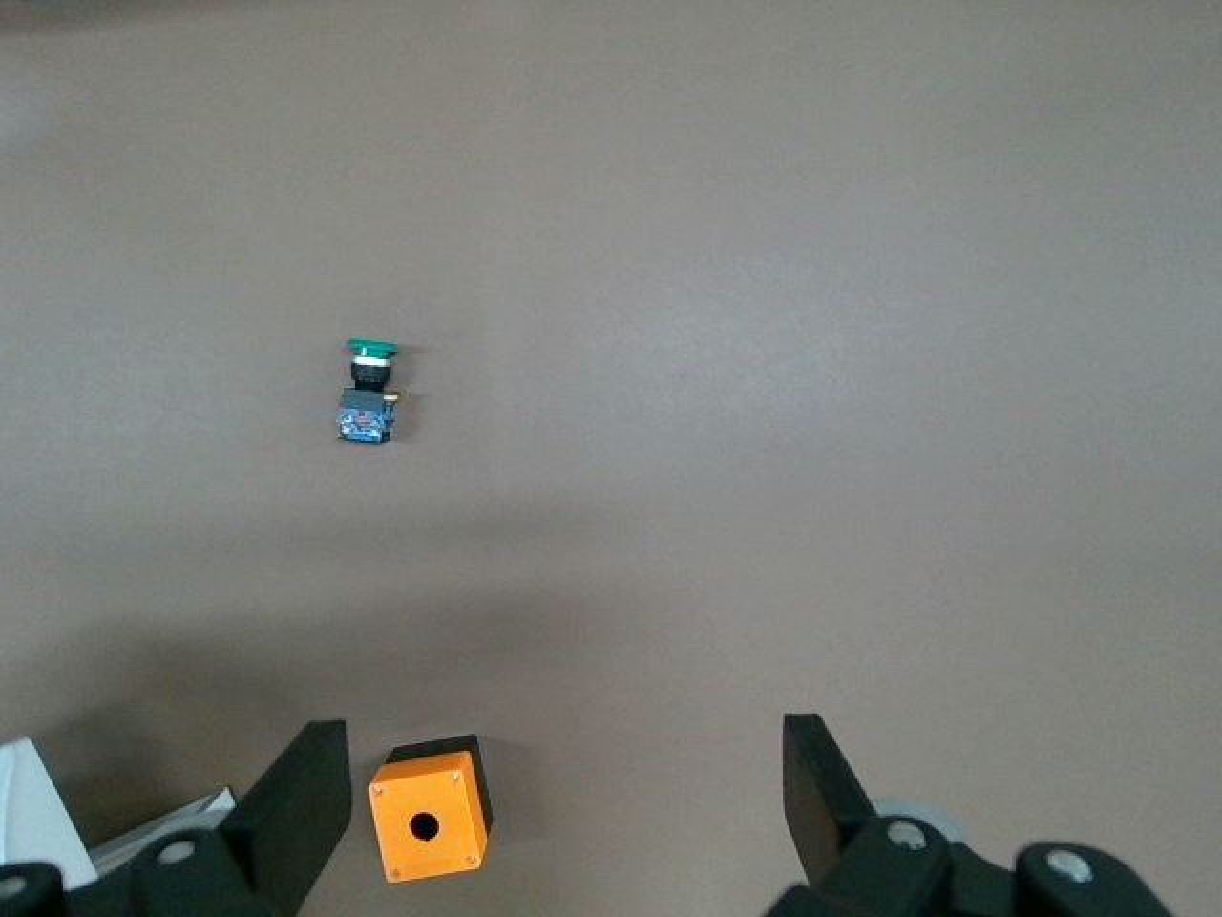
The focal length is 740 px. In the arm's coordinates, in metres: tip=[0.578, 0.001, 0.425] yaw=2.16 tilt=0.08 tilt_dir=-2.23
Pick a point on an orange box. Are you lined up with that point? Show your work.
Orange box: at (430, 803)
Going straight down, the gripper lands at: (611, 514)
Offset right in the picture ≈ -0.136 m
Offset up in the picture ≈ -0.209 m
Picture right, in the arm's axes = (cos(yaw), sin(yaw)) = (cos(2.16), sin(2.16)) = (-0.556, 0.831)
Picture up, in the arm's axes = (-sin(yaw), cos(yaw)) = (-0.831, -0.556)
Move = offset right × picture right + offset up × picture up = -0.136 × (-0.556, 0.831) + (-0.209) × (-0.831, -0.556) = (0.249, 0.003) m
New position = tip + move = (0.578, 0.001) + (0.249, 0.003) = (0.827, 0.004) m
Distance to move = √(0.249² + 0.003²) = 0.249 m
Lined up (within 0.02 m)? 0.249 ≥ 0.02, so no
